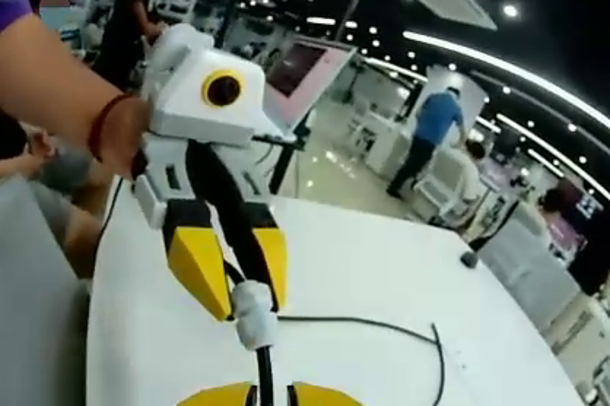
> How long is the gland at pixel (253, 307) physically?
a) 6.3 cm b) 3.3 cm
b) 3.3 cm
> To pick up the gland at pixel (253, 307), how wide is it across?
1.7 cm
